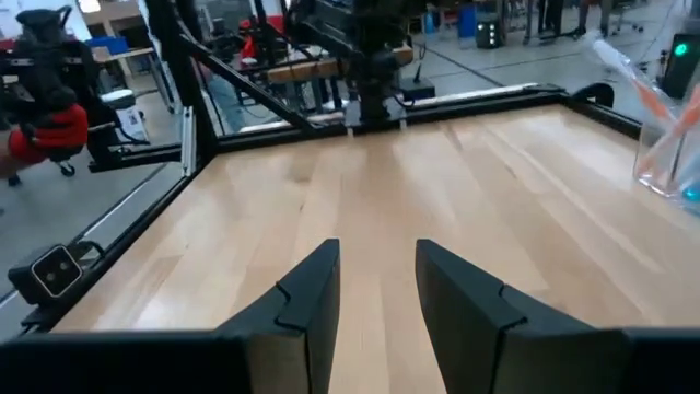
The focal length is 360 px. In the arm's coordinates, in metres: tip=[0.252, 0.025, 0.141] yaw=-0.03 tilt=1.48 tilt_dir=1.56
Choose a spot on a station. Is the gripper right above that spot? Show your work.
Station: pixel (669, 153)
Spot straight below the gripper: below the picture
Error right in the picture: about 0.315 m
Error up in the picture: about 0.267 m
Picture right, in the arm's axes = (cos(yaw), sin(yaw)) = (cos(-0.03), sin(-0.03)) = (1.000, -0.030)
Picture up, in the arm's axes = (-sin(yaw), cos(yaw)) = (0.030, 1.000)
Move = error right * picture right + error up * picture up = 0.315 * (1.000, -0.030) + 0.267 * (0.030, 1.000) = (0.323, 0.258) m
Goal = tip + move = (0.252, 0.025) + (0.323, 0.258) = (0.575, 0.283) m
Length of the move = sqrt(0.323^2 + 0.258^2) = 0.413 m
Lined up (within 0.02 m)? 0.413 >= 0.02, so no
